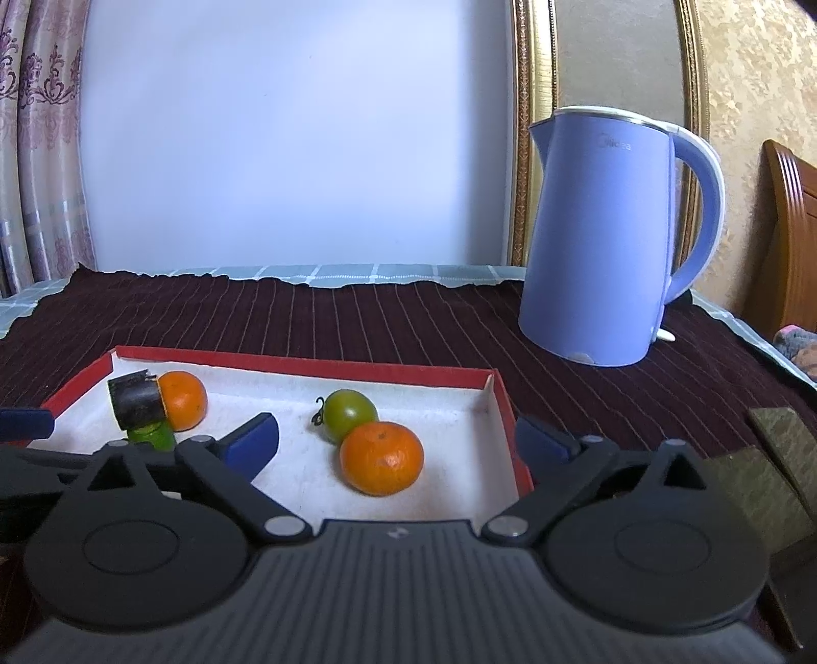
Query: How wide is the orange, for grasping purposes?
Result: 1.8 inches
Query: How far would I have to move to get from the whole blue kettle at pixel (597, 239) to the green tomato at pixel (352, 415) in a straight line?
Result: 9.7 inches
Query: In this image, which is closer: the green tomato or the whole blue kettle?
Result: the green tomato
